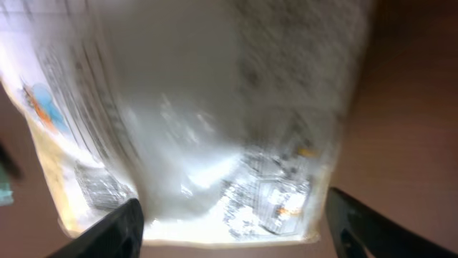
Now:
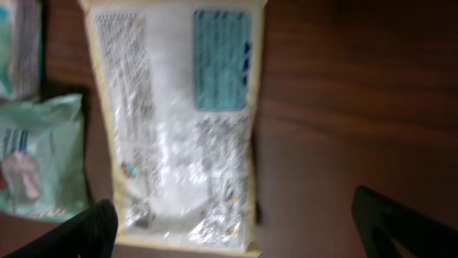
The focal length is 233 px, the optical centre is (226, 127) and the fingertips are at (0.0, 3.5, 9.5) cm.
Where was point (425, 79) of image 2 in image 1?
out of view
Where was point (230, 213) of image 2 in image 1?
[288, 180]
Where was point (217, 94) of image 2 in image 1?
out of view
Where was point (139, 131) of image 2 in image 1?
out of view
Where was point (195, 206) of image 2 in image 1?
[211, 171]
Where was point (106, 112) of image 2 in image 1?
out of view
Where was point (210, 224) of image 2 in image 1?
[242, 201]
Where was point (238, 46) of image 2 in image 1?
out of view
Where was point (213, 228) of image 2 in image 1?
[249, 208]
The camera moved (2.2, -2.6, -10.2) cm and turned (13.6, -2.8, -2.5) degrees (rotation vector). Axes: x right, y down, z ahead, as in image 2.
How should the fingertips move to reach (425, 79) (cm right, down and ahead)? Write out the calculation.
In image 1: out of view, so can't triangulate
Depth ≈ 17.5 cm
Right of the camera ≈ 15.1 cm
Down from the camera ≈ -3.7 cm
From the fingertips = (right, down, depth) - fingertips = (15.1, -3.7, 17.5) - (0.0, 3.5, 9.5) = (15.1, -7.2, 8.0) cm
If I closed now, would that point be between the fingertips? no
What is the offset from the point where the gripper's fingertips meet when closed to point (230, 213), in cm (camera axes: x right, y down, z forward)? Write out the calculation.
In image 1: (288, 180)
Lens distortion: small
With the camera's turn undone = (288, 180) rotated by (-13.6, 2.8, 2.5) degrees = (303, 247)
Parallax in x = 303 - 230 = 73 px
Pixels from centre = 303 - 226 = 77 px
Depth = (focal length * move right - pixels from centre * move ahead) / parallax = (233 * 2.2 - 77 * (-10.2)) / 73 = (512.6 - (-785.4)) / 73 = 1298 / 73 = 17.8 cm
Right of the camera = (x - centre x) * depth / focal length = (230 - 226) * 17.8 / 233 = 0.3 cm
Down from the camera = (y - centre y) * depth / focal length = (213 - 127) * 17.8 / 233 = 6.6 cm
From the fingertips = (right, down, depth) - fingertips = (0.3, 6.6, 17.8) - (0.0, 3.5, 9.5) = (0.3, 3.1, 8.3) cm
If I closed now, would that point be between the fingertips? no
